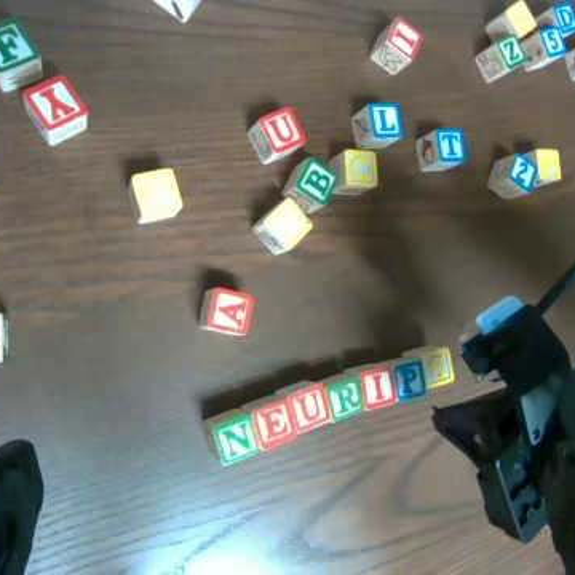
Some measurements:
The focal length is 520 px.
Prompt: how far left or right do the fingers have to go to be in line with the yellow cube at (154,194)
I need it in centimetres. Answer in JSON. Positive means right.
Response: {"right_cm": -9.4}

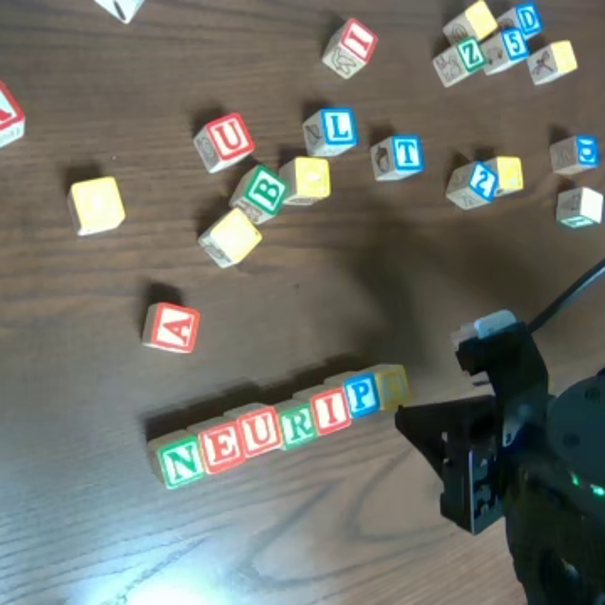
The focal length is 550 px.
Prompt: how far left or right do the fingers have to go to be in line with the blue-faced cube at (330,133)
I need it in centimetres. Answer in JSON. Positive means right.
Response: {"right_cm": 7.5}

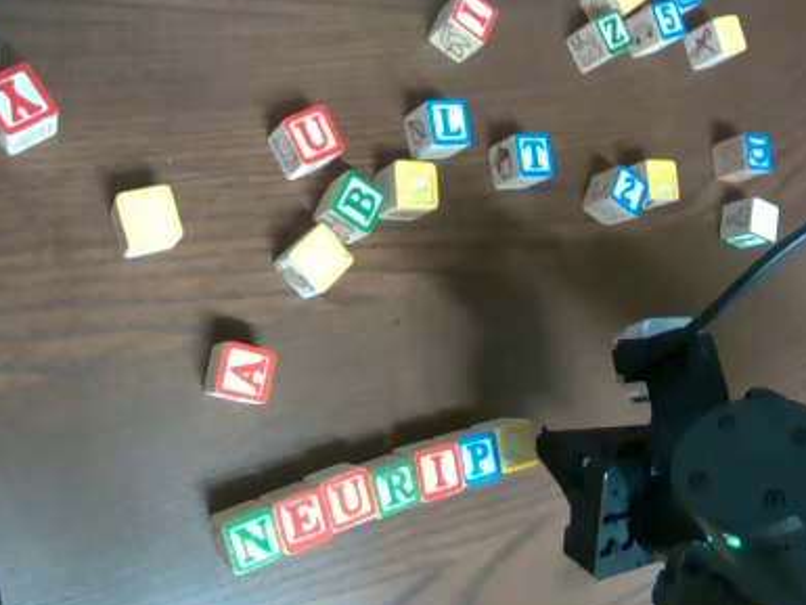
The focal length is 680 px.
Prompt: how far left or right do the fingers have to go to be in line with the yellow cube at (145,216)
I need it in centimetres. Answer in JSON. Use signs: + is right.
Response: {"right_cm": -9.4}

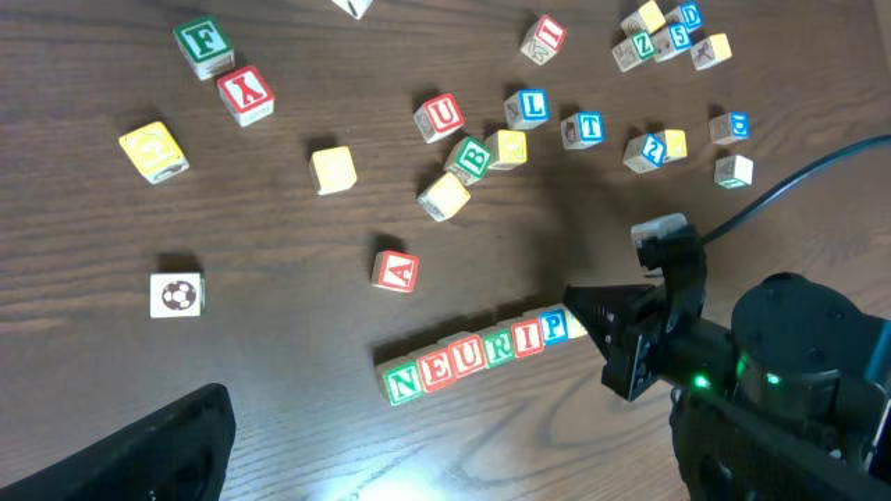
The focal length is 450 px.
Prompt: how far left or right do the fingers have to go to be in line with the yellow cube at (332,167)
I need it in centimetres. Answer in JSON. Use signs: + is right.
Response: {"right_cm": -9.4}

